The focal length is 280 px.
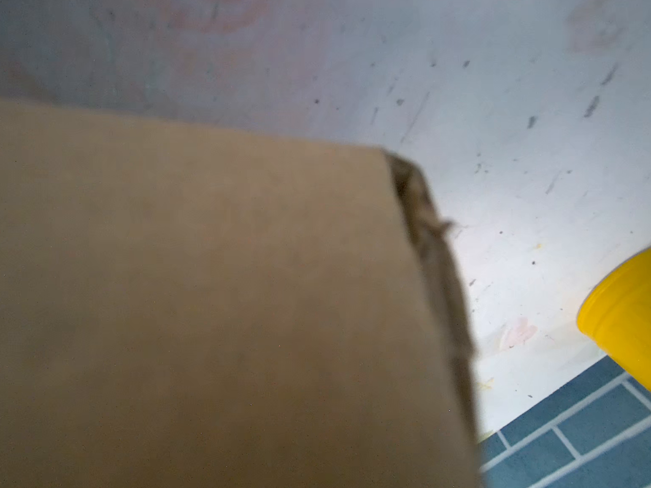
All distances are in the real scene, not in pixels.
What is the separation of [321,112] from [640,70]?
152 millimetres

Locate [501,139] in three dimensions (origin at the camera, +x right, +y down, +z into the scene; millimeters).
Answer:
(83, -46, 139)

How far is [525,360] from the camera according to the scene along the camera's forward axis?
263 millimetres

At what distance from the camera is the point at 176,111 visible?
102 millimetres

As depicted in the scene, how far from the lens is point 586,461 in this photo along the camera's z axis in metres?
0.319

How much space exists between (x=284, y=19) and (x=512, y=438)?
0.506 meters

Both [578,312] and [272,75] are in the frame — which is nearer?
[272,75]

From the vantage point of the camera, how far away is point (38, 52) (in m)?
0.087

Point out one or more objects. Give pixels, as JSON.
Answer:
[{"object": "cardboard", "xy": [176, 301]}]

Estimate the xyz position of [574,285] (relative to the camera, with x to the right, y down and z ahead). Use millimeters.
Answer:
(190, 30, 217)

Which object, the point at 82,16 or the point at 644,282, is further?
the point at 644,282

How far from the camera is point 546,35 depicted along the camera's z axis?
119mm

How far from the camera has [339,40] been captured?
0.340 ft

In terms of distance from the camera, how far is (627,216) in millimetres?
189

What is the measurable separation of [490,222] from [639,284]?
0.144 m

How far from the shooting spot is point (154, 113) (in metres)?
0.101

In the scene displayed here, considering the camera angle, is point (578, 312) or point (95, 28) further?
point (578, 312)
